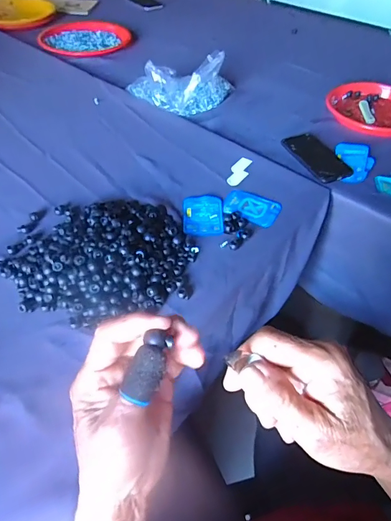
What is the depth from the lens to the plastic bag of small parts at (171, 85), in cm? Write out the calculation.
Edges: (130, 94), (228, 81)
Physical size parallel to the image plane ≈ 22.9 cm
Size in the image = √((228 − 130)² + (94 − 81)²) = 99 px
Focal length ≈ 390 px
Depth = focal length × physical size ÷ size in the image = 390 × 22.9 ÷ 99 = 90.2 cm
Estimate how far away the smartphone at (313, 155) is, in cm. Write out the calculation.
Edges: (295, 135), (342, 179)
Physical size parallel to the image plane ≈ 13.2 cm
Size in the image = √((342 − 295)² + (179 − 135)²) = 64 px
Depth = focal length × physical size ÷ size in the image = 390 × 13.2 ÷ 64 = 80.4 cm
